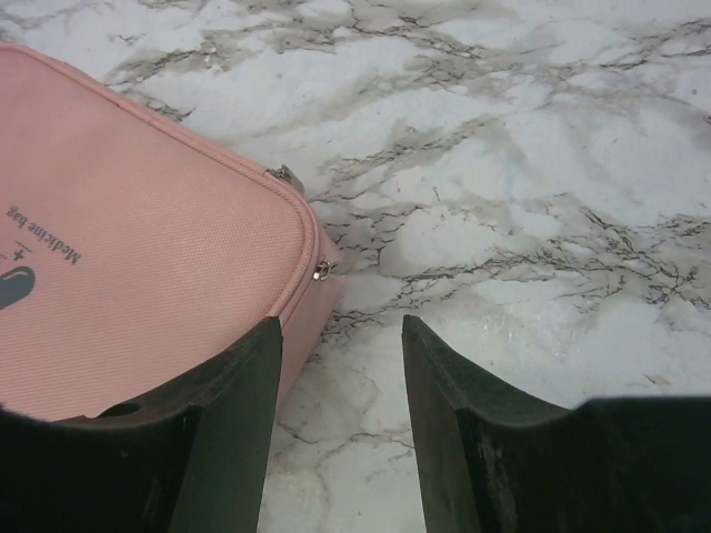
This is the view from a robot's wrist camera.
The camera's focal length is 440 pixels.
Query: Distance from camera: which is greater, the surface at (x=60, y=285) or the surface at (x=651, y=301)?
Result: the surface at (x=651, y=301)
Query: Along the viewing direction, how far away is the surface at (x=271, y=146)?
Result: 32.9 centimetres
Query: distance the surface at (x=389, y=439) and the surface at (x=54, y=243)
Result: 22.0 centimetres
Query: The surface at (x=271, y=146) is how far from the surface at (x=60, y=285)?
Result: 17.4 centimetres
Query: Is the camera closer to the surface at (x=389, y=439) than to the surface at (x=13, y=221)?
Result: nope
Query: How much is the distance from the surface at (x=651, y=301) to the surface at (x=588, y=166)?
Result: 9.7 centimetres
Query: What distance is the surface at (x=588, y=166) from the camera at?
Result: 29.3 centimetres
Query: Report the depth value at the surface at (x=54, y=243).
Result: 22.0 centimetres
